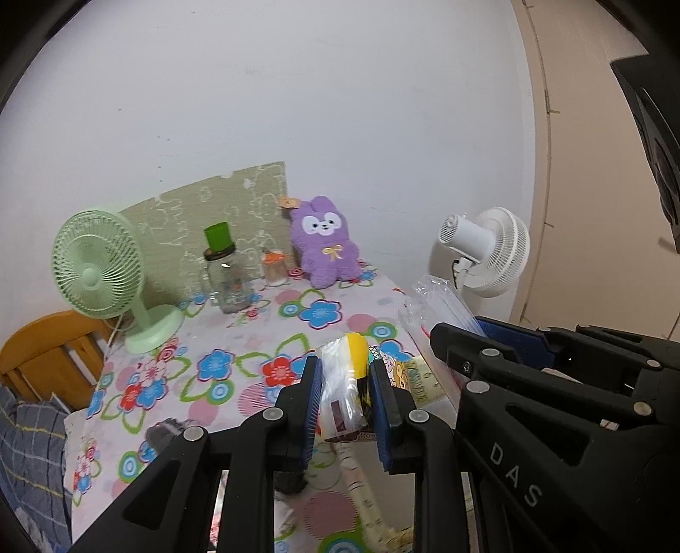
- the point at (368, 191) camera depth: 67 centimeters
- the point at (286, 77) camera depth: 44 centimeters
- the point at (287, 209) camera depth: 62 centimeters
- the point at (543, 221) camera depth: 87 centimeters
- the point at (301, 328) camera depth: 47 centimeters
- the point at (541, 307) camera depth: 100 centimeters
